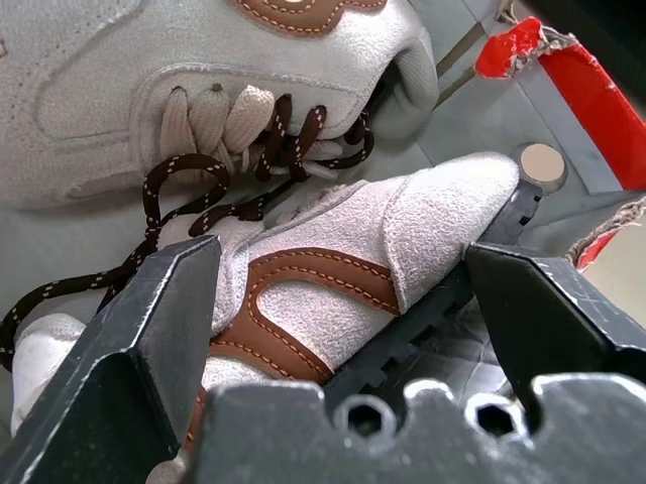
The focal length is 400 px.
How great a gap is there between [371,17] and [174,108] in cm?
7.0

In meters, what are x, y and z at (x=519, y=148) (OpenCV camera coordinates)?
(0.083, -0.038, 0.163)

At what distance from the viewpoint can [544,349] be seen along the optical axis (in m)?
0.07

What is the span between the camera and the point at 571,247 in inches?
4.46

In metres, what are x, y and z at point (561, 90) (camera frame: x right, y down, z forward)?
(0.086, -0.053, 0.138)

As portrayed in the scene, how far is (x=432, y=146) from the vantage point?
0.19 metres

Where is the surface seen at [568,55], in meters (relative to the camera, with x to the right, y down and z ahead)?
(0.083, -0.062, 0.130)

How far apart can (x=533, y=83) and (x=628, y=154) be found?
0.132ft

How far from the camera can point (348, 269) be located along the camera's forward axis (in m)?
0.11

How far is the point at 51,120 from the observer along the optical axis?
0.10 meters

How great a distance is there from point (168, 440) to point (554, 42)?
6.04 inches

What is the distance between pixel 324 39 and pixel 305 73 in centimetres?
1.2

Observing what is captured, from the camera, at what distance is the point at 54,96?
94mm

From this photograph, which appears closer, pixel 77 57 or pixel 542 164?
pixel 77 57

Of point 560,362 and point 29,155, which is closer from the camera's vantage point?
point 560,362

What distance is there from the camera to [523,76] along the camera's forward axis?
14.5cm

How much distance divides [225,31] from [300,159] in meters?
0.04

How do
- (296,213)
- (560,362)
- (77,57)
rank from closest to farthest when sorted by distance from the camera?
(560,362)
(77,57)
(296,213)

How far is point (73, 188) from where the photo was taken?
0.11 meters

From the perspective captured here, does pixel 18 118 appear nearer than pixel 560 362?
No

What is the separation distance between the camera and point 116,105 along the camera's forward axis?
101 millimetres

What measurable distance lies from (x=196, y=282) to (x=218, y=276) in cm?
2.6

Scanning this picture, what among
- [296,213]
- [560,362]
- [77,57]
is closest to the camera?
[560,362]
